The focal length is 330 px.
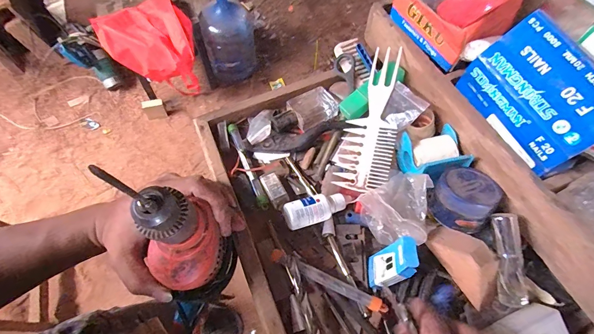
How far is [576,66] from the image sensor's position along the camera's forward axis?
279mm

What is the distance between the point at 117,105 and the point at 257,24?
93.2 centimetres

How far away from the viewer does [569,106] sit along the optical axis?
11.11 inches

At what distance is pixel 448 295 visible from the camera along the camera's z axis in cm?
32.1

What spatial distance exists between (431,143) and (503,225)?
0.379 feet

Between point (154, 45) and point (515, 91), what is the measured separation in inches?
55.58

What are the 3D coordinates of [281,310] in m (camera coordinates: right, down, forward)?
(-0.016, 0.151, 0.343)

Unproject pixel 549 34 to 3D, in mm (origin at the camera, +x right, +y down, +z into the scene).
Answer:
(224, -117, 289)

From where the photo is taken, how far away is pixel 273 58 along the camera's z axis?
6.678 ft

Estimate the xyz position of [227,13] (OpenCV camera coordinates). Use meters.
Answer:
(-0.322, -0.715, 1.512)

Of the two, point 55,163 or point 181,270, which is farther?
point 55,163

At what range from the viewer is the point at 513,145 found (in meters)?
0.321

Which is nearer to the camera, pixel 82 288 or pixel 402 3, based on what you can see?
pixel 402 3

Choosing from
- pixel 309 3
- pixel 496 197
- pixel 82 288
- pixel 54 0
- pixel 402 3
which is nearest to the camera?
pixel 496 197

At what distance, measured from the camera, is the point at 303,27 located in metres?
2.026

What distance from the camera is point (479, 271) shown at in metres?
0.305

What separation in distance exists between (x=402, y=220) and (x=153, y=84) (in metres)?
1.774

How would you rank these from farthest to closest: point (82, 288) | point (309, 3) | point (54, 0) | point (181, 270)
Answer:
point (309, 3) > point (54, 0) > point (82, 288) > point (181, 270)

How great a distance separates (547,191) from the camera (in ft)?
0.997

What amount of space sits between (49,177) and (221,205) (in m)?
1.564

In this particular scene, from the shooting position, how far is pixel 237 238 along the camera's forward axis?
35.5 centimetres

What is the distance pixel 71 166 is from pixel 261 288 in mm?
1555

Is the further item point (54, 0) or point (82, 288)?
point (54, 0)
